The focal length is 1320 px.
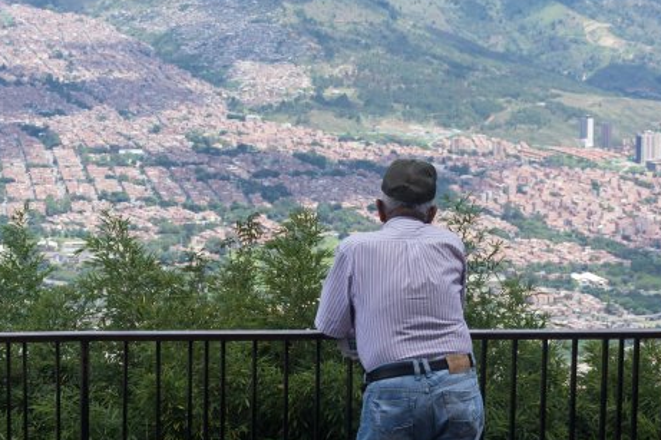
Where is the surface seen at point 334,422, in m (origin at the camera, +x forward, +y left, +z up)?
(7.10, -0.02, -1.09)

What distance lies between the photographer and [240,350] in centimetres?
748

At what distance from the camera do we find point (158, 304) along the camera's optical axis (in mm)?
9710

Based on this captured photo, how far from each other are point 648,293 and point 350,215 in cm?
1760

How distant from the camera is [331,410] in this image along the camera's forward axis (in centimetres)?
706

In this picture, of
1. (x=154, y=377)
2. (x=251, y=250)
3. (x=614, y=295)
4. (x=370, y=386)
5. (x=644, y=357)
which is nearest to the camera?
(x=370, y=386)

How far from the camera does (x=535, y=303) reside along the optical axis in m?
11.7

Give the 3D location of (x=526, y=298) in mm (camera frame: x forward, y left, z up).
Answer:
(10744, -1570, -634)

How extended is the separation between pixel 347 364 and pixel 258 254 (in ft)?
16.0

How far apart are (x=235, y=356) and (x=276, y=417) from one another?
1.39 feet

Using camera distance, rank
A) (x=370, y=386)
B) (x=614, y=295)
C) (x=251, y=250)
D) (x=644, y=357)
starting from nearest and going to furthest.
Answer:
1. (x=370, y=386)
2. (x=644, y=357)
3. (x=251, y=250)
4. (x=614, y=295)

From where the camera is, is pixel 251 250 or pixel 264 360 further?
pixel 251 250

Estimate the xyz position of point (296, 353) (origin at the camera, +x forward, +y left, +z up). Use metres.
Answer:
(7.87, 0.21, -0.80)

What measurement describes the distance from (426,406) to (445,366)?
0.52 feet

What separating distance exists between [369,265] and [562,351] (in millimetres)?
3132

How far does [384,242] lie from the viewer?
4.86 m

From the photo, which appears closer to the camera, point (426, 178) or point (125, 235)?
point (426, 178)

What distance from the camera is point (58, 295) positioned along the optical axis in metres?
10.4

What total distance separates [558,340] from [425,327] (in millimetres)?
1231

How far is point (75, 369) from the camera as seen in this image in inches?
324

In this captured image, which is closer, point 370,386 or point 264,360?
point 370,386

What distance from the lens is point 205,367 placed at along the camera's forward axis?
17.7 feet

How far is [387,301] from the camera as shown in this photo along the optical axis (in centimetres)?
481
